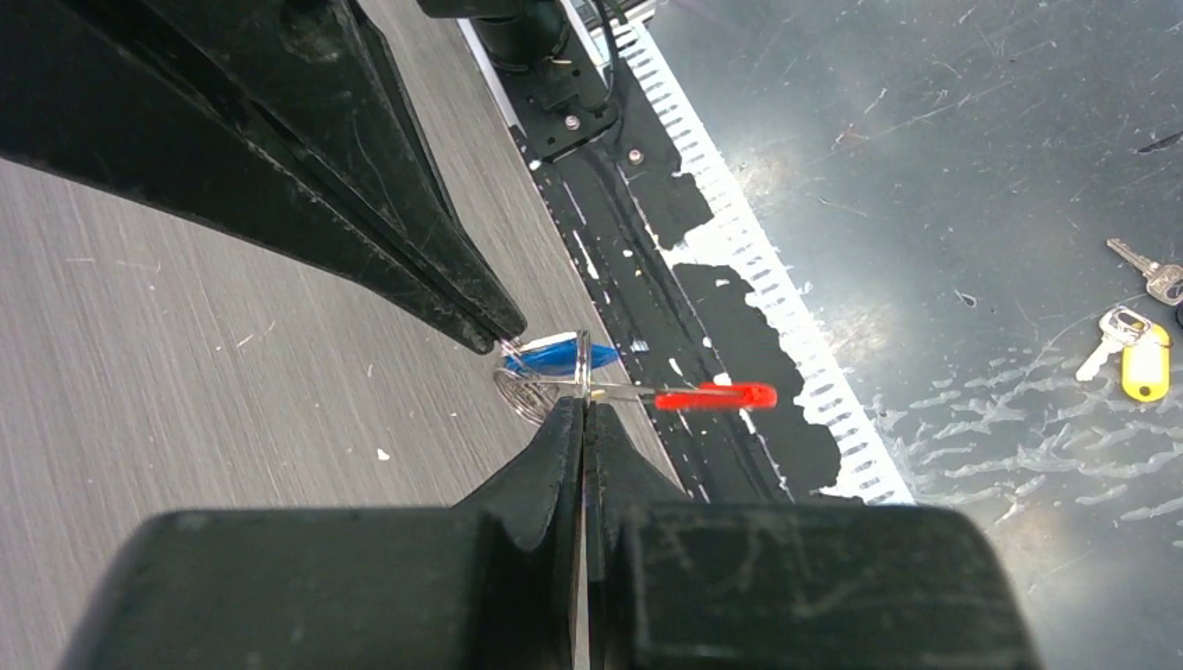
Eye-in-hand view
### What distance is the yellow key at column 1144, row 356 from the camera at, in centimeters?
Somewhere near 36.3 centimeters.

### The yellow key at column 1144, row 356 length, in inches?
I'd put the yellow key at column 1144, row 356 at 1.6 inches.

